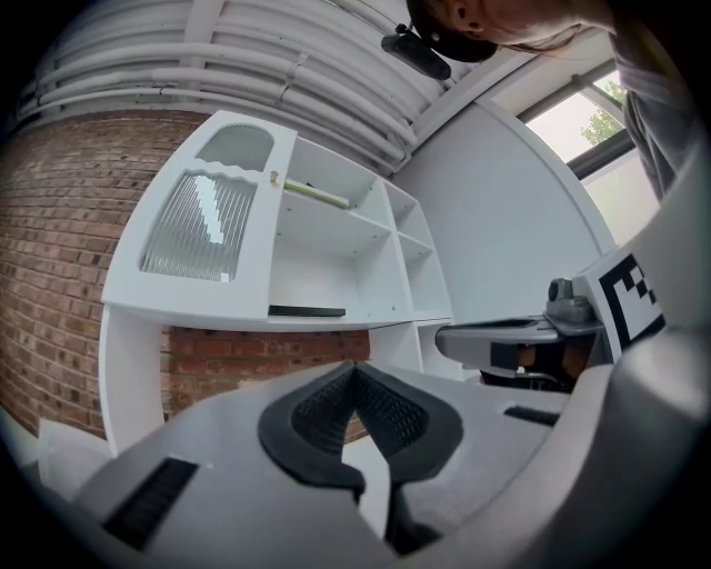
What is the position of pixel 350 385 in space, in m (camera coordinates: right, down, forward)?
(-0.003, 0.066, 0.098)

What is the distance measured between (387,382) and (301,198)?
45.5cm

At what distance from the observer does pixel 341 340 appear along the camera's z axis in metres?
0.669

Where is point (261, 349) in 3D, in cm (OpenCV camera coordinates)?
(-31.2, 22.3, 49.4)

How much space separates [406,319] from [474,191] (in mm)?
1038

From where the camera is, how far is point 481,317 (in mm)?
830

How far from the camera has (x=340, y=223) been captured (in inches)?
20.65

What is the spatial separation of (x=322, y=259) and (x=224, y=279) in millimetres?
444

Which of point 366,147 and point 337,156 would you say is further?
point 366,147

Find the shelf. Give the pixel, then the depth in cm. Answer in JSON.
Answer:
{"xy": [334, 238], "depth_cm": 59.6}

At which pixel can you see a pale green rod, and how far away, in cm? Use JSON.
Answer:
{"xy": [316, 193], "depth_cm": 41.3}

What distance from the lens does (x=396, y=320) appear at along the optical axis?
1.557ft

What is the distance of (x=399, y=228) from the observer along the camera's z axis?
93.3 cm

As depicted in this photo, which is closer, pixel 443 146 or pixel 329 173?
pixel 329 173

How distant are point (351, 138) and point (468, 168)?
86.8 centimetres

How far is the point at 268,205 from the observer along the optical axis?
32.0cm

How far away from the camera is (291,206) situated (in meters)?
0.422

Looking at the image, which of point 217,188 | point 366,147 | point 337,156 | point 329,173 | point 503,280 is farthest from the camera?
point 366,147

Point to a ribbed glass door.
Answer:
(201,229)

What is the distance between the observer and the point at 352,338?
701 millimetres
